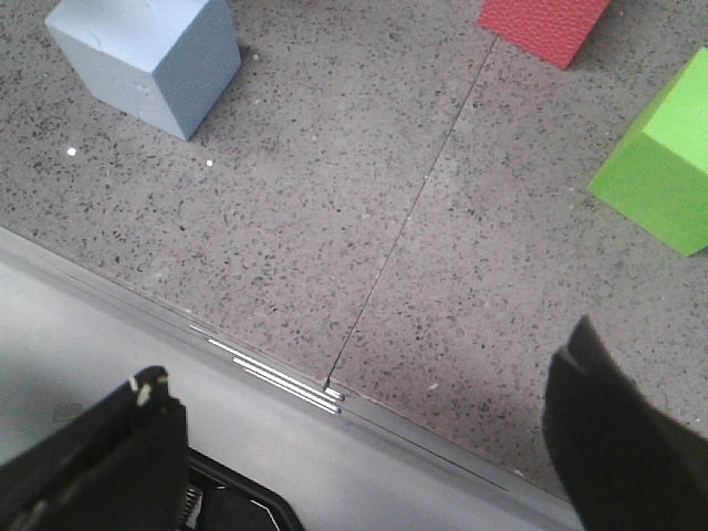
point (21,173) vs point (659,426) depth delta: 20.5 cm
distance between point (21,173) and point (396,79): 20.9 cm
depth of point (456,345): 26.6 cm
distant one of point (544,476), point (299,214): Point (299,214)
